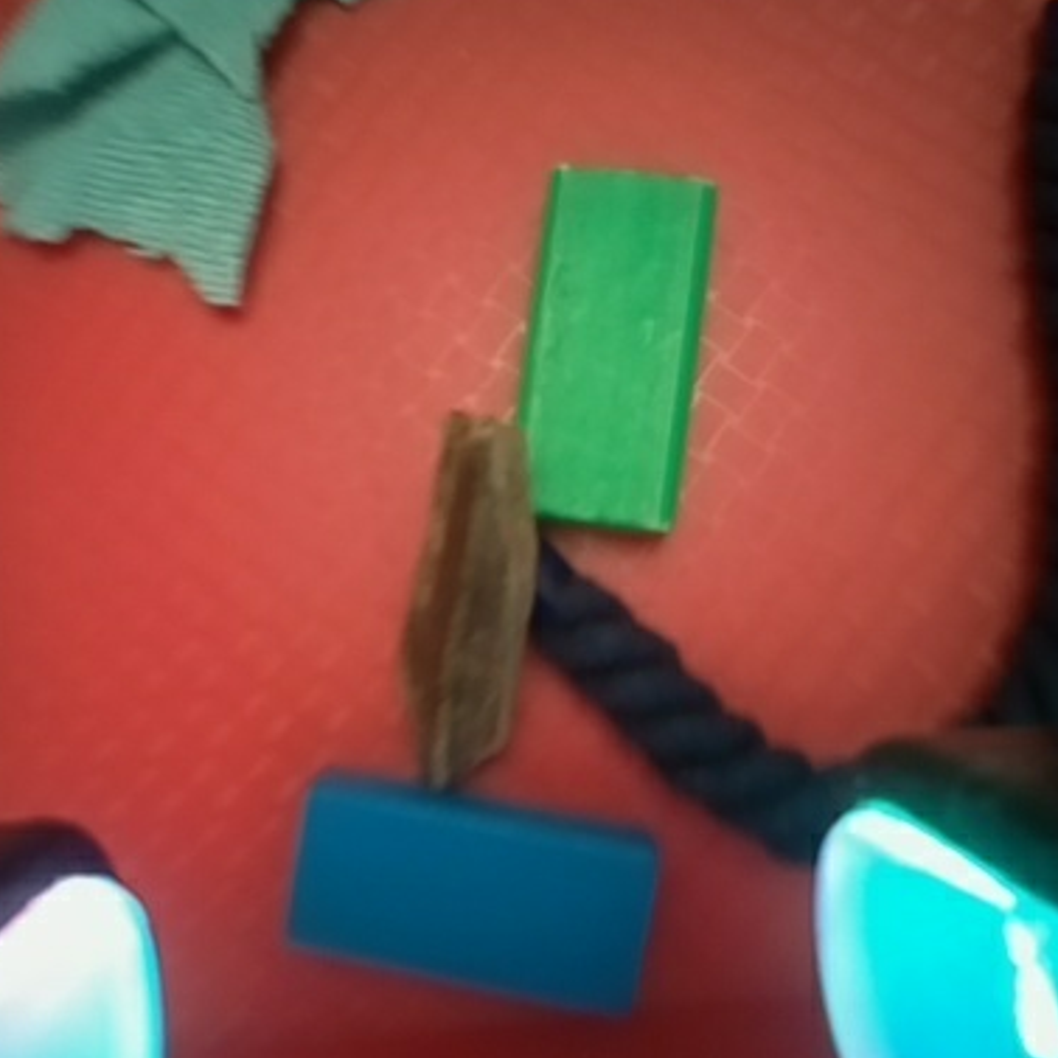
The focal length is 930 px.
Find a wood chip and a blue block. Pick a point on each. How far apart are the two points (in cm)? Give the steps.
Wood chip: at (475, 576), depth ≈ 15.6 cm
Blue block: at (475, 893), depth ≈ 15.7 cm
Difference across the image ≈ 5.4 cm
Depth difference = 15.7 - 15.6 = 0.1 cm
Straight-line distance = √(difference across the image² + depth difference²) = √(5.4² + 0.1²) = 5.4 cm
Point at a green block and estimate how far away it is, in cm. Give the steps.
Pixel: (627, 245)
Opposite edges: (590, 522), (636, 174)
Size in pixels = √((636 - 590)² + (522 - 174)²) = 351 px
Physical size ≈ 6.2 cm
Depth = focal length × physical size / size in pixels = 930 × 6.2 / 351 = 16.4 cm
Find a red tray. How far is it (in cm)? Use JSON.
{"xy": [26, 534], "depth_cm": 17.7}
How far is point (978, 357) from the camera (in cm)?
16.3
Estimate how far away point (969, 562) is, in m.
0.162
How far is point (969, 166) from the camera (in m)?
0.166
